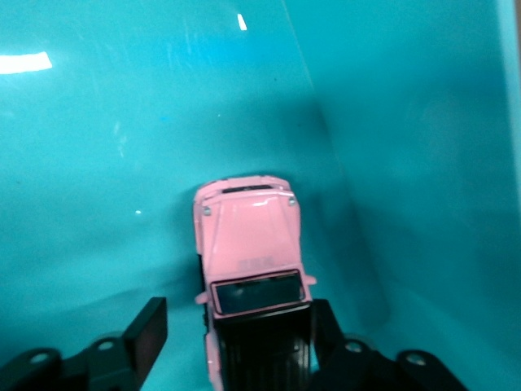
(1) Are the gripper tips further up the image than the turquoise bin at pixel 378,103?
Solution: No.
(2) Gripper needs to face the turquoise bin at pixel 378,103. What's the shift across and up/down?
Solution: 0.059 meters to the right, then 0.102 meters up.
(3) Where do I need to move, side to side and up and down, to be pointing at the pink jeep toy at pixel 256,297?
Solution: 0.008 meters to the right, then 0.017 meters up.
